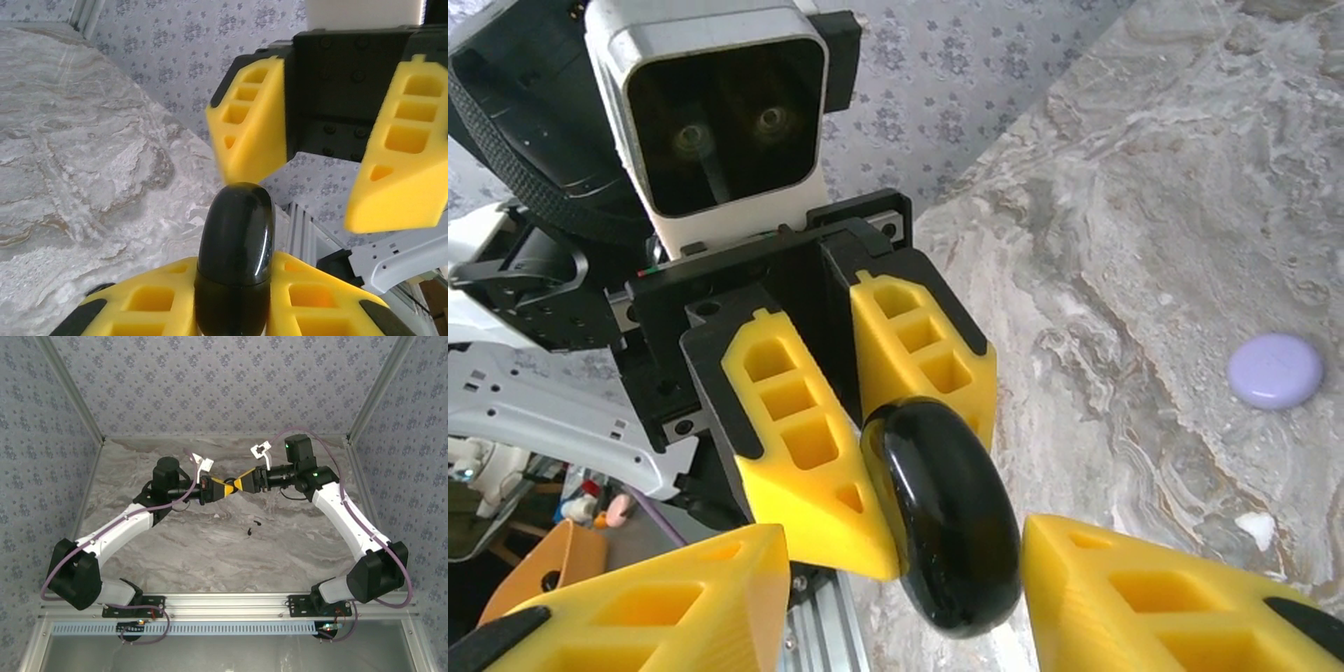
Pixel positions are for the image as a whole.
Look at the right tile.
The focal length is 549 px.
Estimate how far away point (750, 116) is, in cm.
11.7
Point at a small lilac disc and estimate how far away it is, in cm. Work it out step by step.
Location: (1273, 373)
Endpoints: (1275, 333), (1275, 410)
Apparent size = 410 − 333 = 77 px
Physical size ≈ 4.9 cm
Depth = focal length × physical size ÷ apparent size = 549 × 4.9 ÷ 77 = 34.9 cm
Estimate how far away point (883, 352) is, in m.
0.136
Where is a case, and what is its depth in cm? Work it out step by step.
Location: (947, 526)
Endpoints: (912, 398), (983, 632)
Apparent size = √((983 − 912)² + (632 − 398)²) = 245 px
Physical size ≈ 4.5 cm
Depth = focal length × physical size ÷ apparent size = 549 × 4.5 ÷ 245 = 10.1 cm
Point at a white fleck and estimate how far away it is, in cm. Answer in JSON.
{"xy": [1254, 528], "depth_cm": 31.5}
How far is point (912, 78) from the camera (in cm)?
68.0
